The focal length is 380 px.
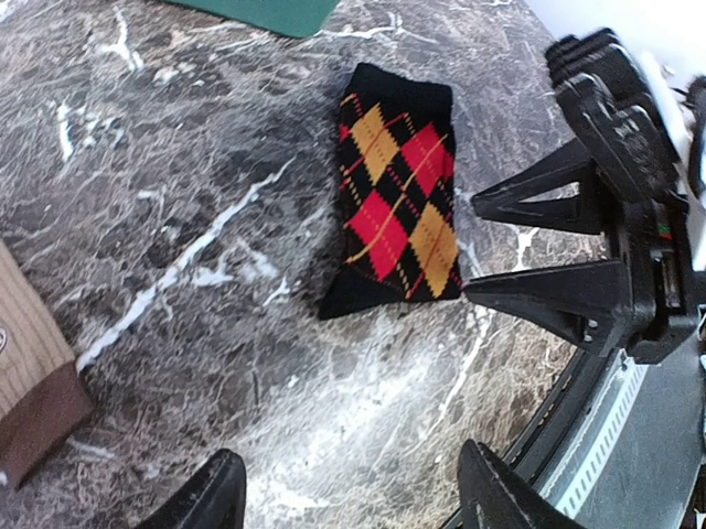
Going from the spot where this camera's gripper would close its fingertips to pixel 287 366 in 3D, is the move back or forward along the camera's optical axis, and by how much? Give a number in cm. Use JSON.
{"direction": "forward", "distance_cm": 9.3}

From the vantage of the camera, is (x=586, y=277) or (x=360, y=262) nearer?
(x=586, y=277)

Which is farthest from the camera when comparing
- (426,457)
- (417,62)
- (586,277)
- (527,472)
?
(417,62)

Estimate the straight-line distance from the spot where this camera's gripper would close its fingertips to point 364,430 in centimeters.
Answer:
10.7

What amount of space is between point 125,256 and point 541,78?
1.611 feet

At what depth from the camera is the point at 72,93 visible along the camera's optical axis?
0.548ft

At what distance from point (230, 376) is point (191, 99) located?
0.16m

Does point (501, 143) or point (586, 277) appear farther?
point (501, 143)

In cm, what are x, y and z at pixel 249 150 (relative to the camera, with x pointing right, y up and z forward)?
(-5.4, 6.6, 20.7)

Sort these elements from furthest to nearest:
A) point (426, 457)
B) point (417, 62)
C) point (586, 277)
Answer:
point (417, 62)
point (426, 457)
point (586, 277)

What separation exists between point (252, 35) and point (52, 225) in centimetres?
18.2

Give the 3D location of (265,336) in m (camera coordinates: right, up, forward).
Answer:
(-0.039, -0.035, 0.185)

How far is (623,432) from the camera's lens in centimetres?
29.8

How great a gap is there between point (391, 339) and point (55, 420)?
180mm

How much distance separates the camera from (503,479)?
68 millimetres

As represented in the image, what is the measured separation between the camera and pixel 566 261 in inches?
12.27

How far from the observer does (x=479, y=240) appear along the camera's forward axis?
0.27 metres

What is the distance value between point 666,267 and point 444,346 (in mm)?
143

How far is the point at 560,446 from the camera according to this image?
255mm

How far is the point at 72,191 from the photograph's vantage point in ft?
0.52

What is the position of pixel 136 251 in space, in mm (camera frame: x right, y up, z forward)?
(-102, 7, 167)

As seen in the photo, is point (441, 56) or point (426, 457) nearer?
point (426, 457)

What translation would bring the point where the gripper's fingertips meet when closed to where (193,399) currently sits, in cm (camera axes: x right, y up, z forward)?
(-7.3, -0.9, 7.0)

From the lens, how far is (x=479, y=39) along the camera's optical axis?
1.176 feet

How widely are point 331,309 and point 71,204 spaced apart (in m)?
0.15

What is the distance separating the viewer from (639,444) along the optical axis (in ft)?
1.01

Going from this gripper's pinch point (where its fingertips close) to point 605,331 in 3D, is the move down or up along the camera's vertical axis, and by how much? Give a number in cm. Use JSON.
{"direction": "up", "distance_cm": 2.7}
